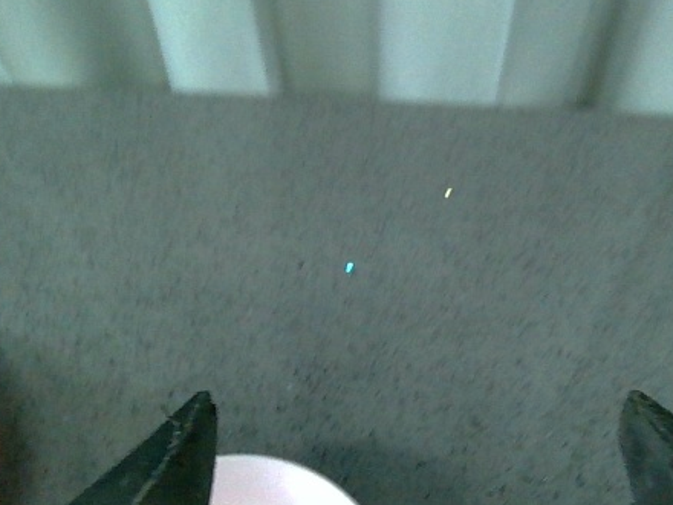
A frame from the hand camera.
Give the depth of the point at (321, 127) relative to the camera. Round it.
~46 cm
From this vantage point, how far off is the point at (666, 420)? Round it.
~9 cm
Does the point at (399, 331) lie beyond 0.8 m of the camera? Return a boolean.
false
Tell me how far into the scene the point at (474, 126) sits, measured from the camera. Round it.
~46 cm
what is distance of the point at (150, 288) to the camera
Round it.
~36 cm
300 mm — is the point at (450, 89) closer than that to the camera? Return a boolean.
false
